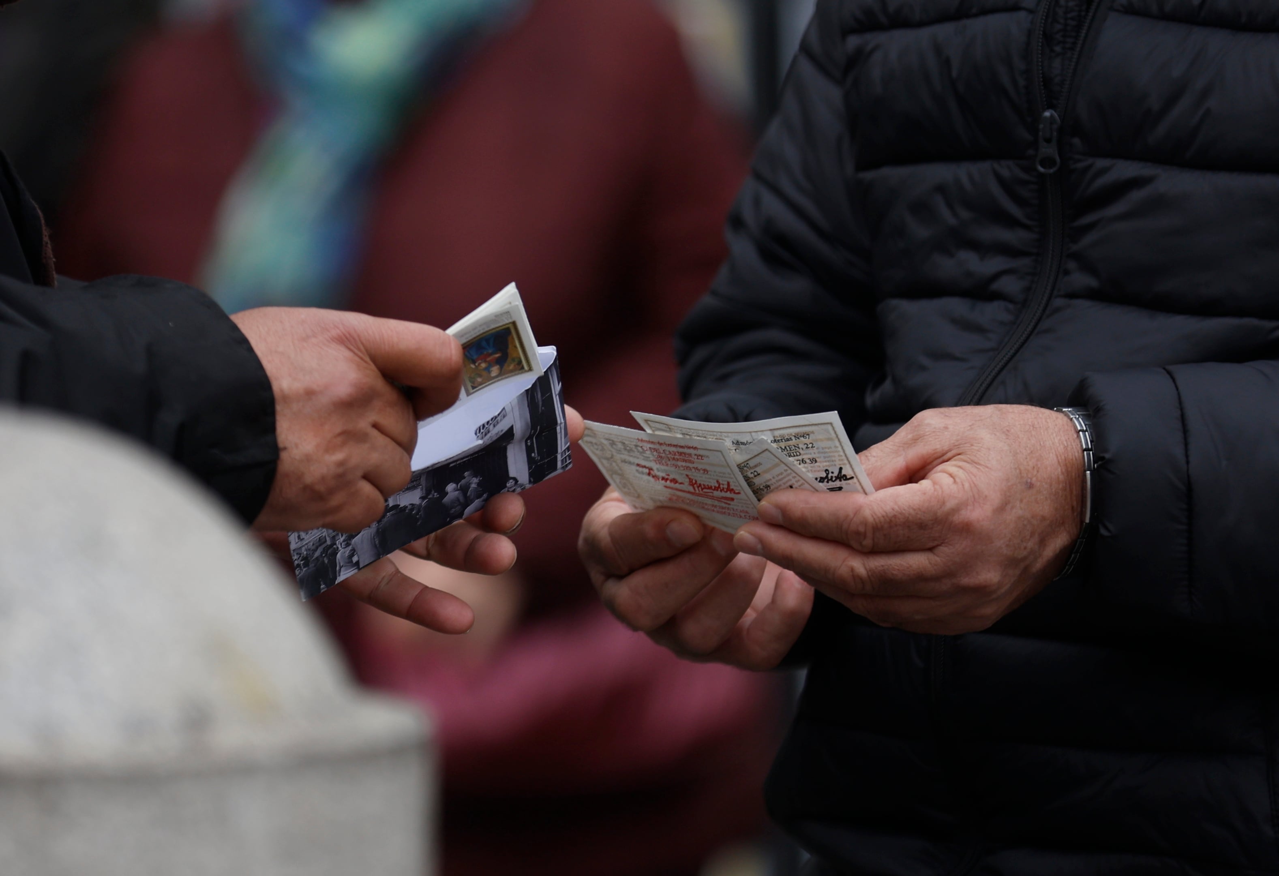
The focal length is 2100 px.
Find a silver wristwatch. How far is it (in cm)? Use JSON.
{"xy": [1087, 484], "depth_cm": 82.7}
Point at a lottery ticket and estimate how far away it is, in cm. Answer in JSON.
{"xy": [789, 439], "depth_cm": 81.7}
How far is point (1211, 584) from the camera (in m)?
0.809
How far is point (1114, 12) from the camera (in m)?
0.873
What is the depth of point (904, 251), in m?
0.932
